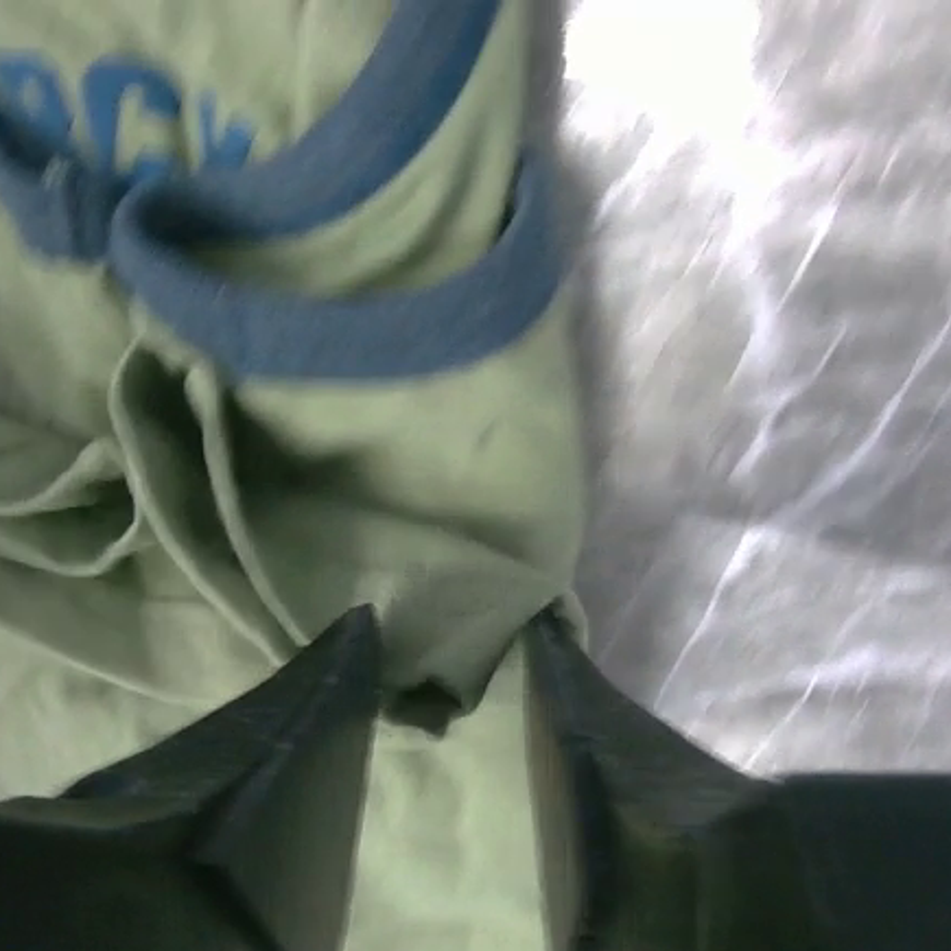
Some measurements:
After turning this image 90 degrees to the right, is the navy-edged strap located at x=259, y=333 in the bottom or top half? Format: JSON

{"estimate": "top"}

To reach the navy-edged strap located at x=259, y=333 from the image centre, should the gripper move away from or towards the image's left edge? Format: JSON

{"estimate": "towards"}

